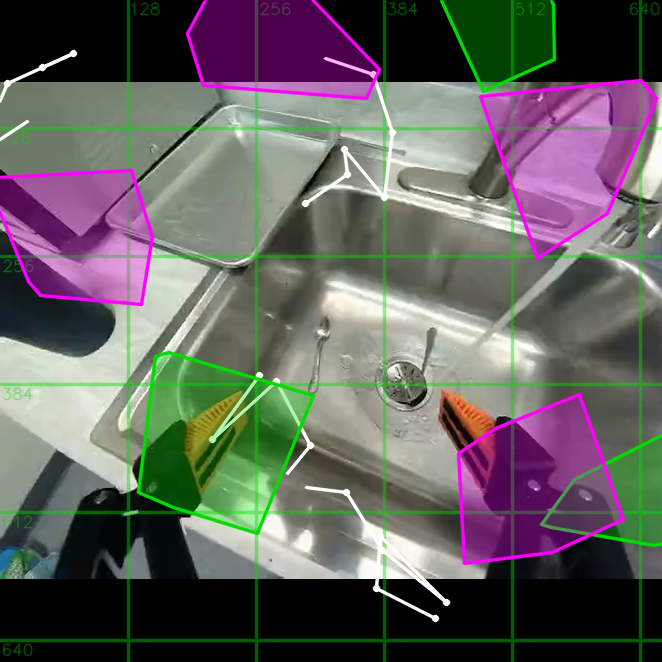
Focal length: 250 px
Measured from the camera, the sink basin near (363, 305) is 21.2in away.
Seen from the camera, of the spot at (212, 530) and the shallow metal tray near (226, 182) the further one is the shallow metal tray near (226, 182).
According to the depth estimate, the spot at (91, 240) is 13.8in from the camera.
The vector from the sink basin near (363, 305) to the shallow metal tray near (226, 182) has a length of 13.0in.
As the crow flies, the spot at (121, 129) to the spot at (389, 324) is 20.3in.
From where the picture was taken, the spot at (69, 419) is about 10.2in away.
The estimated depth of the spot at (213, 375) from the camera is 12.4in.
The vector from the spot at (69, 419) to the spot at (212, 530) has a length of 8.1in.
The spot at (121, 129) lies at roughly 12.2in from the camera.
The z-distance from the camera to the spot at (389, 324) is 20.8in.
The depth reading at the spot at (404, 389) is 19.2in.
